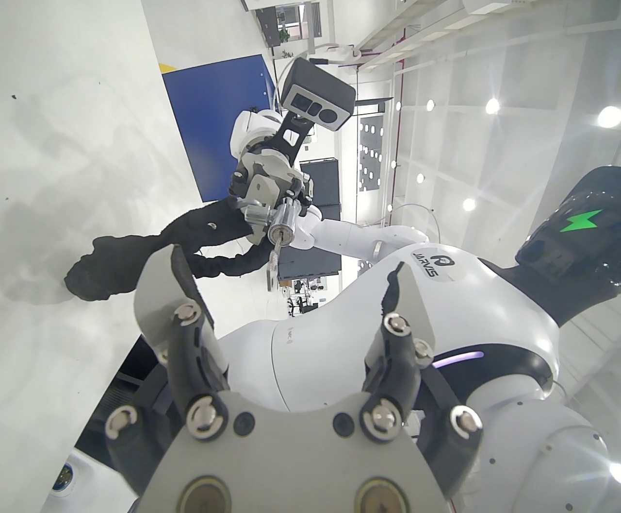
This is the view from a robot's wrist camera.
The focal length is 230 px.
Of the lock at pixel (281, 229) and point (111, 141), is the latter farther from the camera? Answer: yes
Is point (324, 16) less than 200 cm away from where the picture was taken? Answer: no
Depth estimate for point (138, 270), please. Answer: In camera coordinates, point (138, 270) has a depth of 23.2 cm.
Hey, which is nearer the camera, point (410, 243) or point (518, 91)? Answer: Point (410, 243) and point (518, 91) differ in depth, and the closer of them is point (410, 243).
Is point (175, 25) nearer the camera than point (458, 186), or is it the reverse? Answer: From the camera's viewpoint, the closer of point (175, 25) and point (458, 186) is point (175, 25).
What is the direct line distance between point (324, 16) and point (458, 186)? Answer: The estimated distance from point (458, 186) to point (324, 16) is 495.9 cm.
